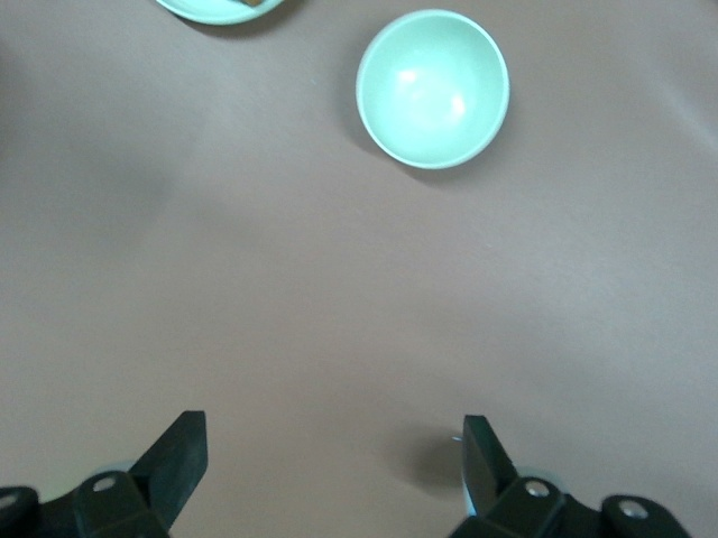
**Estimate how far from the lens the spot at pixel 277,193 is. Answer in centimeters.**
46.0 centimeters

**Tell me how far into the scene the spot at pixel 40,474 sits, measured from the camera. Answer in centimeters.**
52.4 centimeters

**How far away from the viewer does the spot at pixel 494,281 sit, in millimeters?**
469 millimeters

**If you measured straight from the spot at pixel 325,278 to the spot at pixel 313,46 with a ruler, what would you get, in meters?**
0.238 meters

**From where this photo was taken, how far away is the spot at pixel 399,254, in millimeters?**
467 millimeters

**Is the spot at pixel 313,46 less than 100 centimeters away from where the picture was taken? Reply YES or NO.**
YES

